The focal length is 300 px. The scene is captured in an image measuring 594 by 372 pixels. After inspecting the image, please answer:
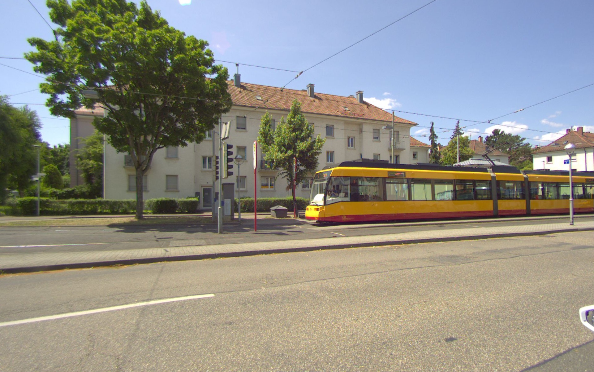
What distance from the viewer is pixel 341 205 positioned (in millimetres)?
15639

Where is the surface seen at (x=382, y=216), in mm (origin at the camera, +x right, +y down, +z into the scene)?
(4504, 1454, 16521)

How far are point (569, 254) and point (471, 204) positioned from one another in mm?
12904

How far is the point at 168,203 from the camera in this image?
24.0m

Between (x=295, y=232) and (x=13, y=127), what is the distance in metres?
24.8

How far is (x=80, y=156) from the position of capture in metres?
36.8

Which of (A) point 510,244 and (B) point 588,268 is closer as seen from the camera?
(B) point 588,268

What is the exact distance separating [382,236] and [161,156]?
24.1m

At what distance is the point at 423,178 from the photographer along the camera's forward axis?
21.2m

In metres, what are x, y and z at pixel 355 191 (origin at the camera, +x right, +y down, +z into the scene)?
(2.90, 0.16, 15.78)

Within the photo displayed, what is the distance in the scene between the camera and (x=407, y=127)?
129ft

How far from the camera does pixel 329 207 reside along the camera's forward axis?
611 inches

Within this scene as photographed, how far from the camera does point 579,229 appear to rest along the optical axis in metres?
12.4

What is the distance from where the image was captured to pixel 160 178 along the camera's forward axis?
90.7ft

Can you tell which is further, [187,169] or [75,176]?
[75,176]

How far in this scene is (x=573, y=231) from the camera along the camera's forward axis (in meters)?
11.8

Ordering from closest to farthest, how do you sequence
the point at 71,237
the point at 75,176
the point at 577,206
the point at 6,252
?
the point at 6,252
the point at 71,237
the point at 577,206
the point at 75,176

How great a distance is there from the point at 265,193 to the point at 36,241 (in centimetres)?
2252

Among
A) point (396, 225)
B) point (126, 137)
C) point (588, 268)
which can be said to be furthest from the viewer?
point (126, 137)

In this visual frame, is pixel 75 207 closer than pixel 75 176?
Yes

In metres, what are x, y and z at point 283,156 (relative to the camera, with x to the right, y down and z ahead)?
(-1.04, -1.94, 19.47)

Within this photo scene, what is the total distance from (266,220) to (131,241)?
838 centimetres

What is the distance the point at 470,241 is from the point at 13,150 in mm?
30200
